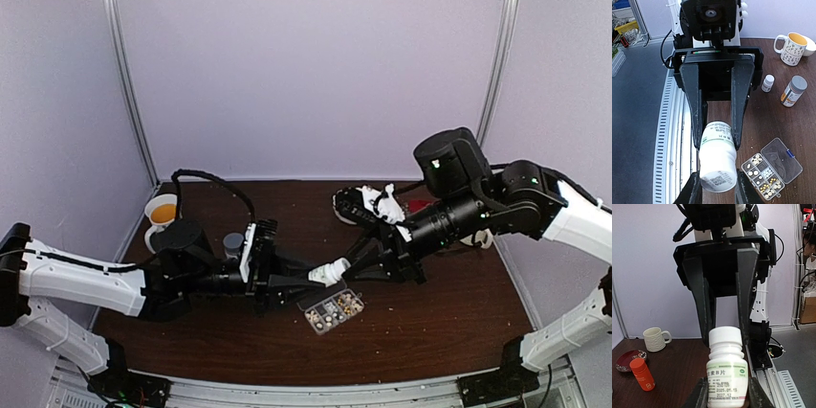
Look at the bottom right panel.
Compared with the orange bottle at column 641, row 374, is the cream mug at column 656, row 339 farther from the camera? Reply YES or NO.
YES

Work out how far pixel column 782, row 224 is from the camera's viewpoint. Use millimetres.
552

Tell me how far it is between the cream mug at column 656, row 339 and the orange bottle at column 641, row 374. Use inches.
9.6

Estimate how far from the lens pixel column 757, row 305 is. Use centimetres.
45.0

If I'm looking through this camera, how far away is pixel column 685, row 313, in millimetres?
736

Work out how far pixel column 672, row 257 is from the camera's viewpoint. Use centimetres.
65.3

